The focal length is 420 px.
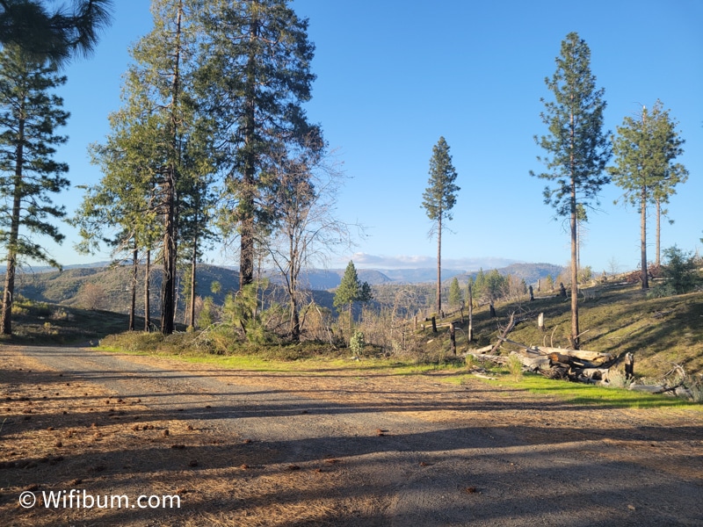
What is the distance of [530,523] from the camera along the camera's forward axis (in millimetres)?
3299

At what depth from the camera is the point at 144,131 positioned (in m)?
17.2

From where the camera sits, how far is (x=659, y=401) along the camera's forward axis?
8320 mm

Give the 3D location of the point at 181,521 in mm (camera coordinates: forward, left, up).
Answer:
(3232, 1320, -2003)

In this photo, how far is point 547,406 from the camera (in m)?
7.76

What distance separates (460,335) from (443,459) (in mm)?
35050

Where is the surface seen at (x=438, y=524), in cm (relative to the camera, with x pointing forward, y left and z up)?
(325, -68, -204)

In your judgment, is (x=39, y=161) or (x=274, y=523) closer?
(x=274, y=523)

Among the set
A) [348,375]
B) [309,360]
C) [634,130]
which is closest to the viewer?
[348,375]

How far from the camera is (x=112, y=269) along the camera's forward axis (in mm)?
19875

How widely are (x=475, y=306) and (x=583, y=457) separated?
5061 centimetres

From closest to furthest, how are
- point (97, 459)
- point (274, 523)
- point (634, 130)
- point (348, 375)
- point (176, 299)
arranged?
point (274, 523) < point (97, 459) < point (348, 375) < point (176, 299) < point (634, 130)

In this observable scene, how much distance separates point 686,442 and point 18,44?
487 inches

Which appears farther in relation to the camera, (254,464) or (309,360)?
(309,360)

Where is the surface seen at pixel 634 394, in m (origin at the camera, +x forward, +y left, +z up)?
(8.94, -6.08, -2.82)

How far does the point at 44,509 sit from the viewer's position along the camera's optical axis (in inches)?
132

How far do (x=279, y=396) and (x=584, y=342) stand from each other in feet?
85.0

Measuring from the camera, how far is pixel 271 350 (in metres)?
14.2

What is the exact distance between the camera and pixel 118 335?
70.7ft

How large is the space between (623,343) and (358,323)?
58.4 ft

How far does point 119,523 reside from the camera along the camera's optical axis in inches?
125

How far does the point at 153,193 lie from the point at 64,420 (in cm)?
1477

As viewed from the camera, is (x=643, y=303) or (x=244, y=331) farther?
(x=643, y=303)
